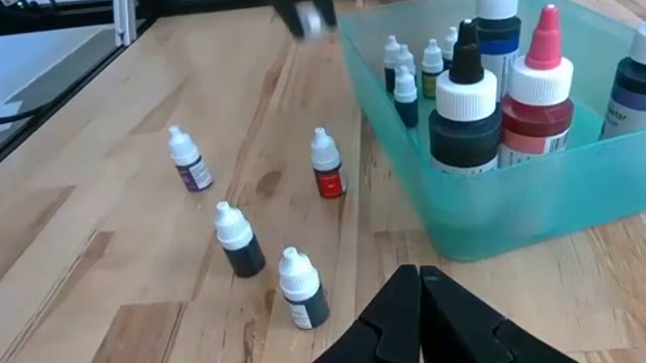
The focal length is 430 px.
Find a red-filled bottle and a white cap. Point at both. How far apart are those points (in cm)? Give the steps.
Red-filled bottle: pixel (537, 106), depth: about 19.5 cm
White cap: pixel (299, 273), depth: about 19.6 cm
Offset in the image plane: about 13.2 cm
Depth offset = 19.6 - 19.5 = 0.1 cm
Straight-line distance = sqrt(offset in the image plane^2 + depth offset^2) = sqrt(13.2^2 + 0.1^2) = 13.2 cm
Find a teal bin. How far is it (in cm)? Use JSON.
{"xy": [501, 209], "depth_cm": 20.8}
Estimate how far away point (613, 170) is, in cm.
21.5
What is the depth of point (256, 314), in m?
0.227
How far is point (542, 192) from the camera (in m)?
0.208
